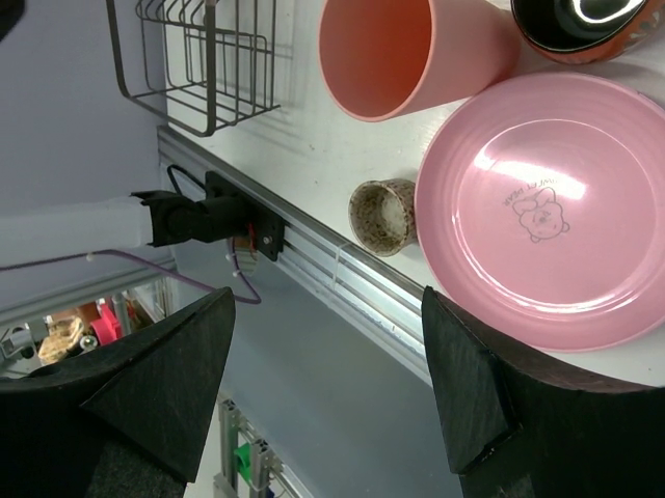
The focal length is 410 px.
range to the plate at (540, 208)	30.6 cm
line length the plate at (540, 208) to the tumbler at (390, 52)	15.9 cm
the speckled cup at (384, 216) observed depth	41.7 cm
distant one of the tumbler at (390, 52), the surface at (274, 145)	The surface at (274, 145)
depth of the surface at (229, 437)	88.9 cm
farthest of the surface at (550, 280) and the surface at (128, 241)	The surface at (128, 241)
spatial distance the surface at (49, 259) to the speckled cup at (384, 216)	36.0 cm
